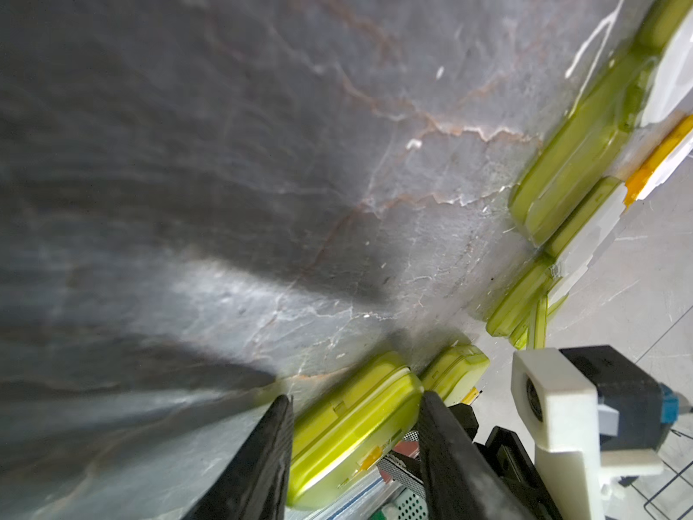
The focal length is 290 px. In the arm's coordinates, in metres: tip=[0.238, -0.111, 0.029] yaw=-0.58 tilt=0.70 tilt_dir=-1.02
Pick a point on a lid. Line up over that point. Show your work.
Lid: at (361, 419)
Where the gripper would land: (325, 368)
Error right in the picture ≈ 0.004 m
Error up in the picture ≈ -0.019 m
Picture right, in the arm's axes = (cos(yaw), sin(yaw)) = (cos(-0.58), sin(-0.58)) = (0.836, -0.548)
Picture up, in the arm's axes = (-sin(yaw), cos(yaw)) = (0.548, 0.836)
Move = error right * picture right + error up * picture up = 0.004 * (0.836, -0.548) + (-0.019) * (0.548, 0.836) = (-0.007, -0.018) m
Goal = tip + move = (0.238, -0.111) + (-0.007, -0.018) = (0.231, -0.129) m
Distance to move = sqrt((-0.007)^2 + (-0.018)^2) = 0.019 m
Lined up before the move (within 0.02 m)? 0.019 < 0.02, so yes
